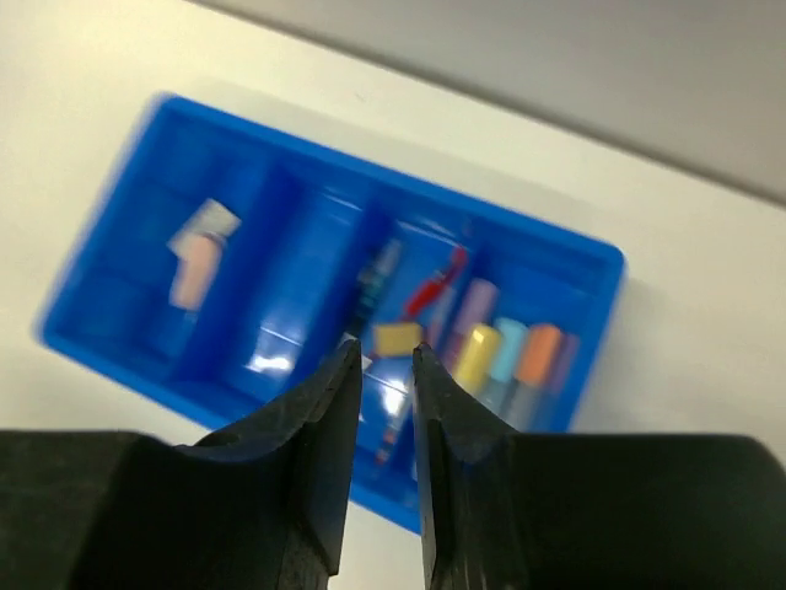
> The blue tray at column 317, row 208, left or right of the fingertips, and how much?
left: 68 millimetres
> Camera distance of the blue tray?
402 millimetres
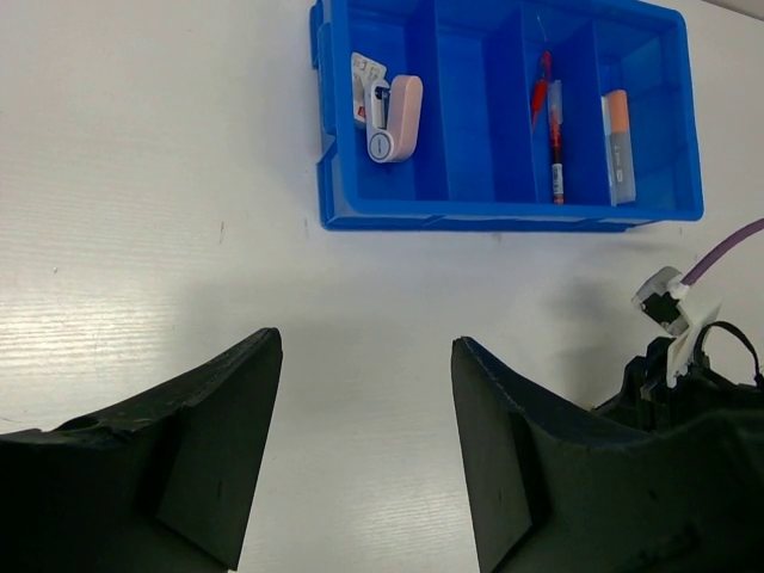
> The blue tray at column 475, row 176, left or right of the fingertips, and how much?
right: 90 millimetres
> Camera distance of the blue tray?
432 millimetres
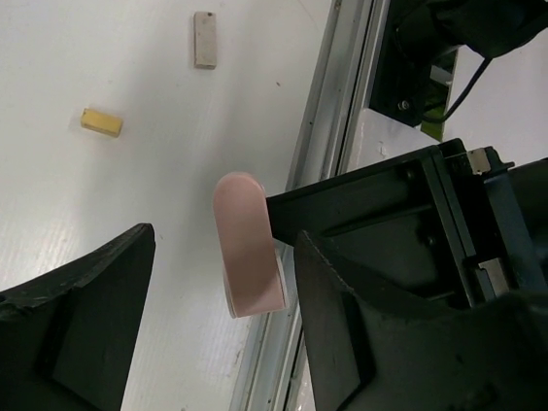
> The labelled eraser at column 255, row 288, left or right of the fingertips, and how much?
right: 14 millimetres
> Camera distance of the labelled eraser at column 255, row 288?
160 millimetres
